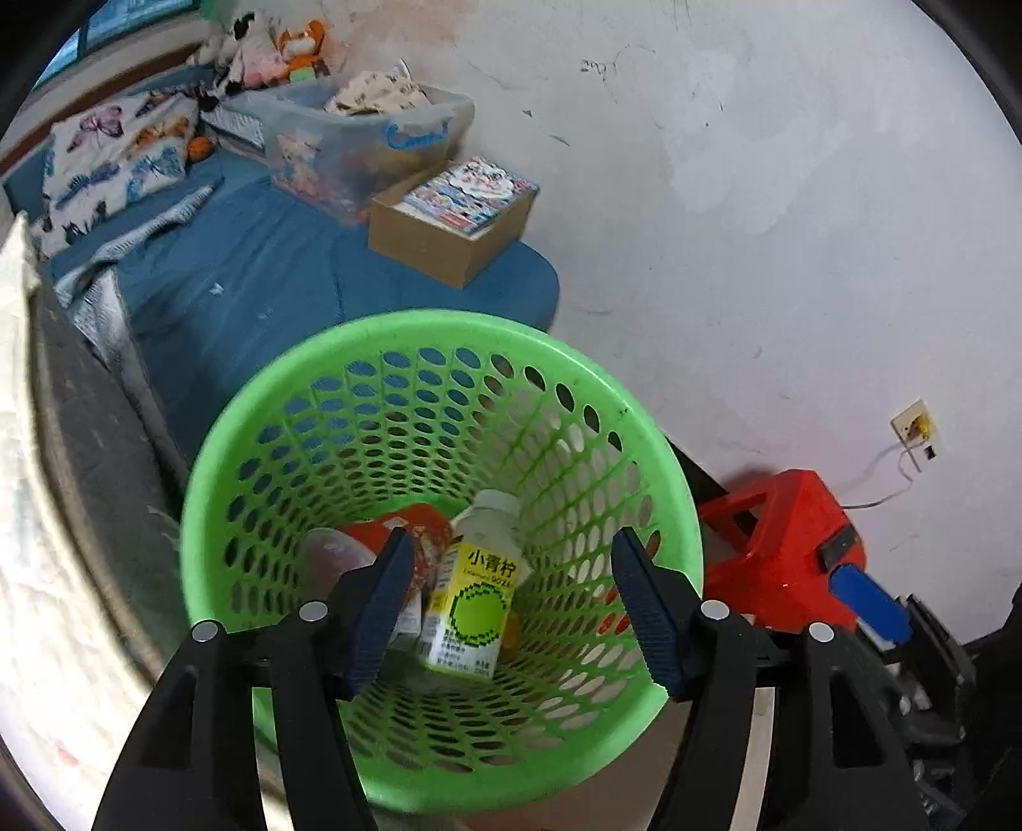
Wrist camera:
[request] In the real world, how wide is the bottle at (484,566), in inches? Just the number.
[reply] 2.3
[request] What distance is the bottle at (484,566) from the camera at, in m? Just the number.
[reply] 0.281
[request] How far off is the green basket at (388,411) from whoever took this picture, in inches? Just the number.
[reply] 10.8
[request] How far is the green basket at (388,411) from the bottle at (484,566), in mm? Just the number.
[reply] 133
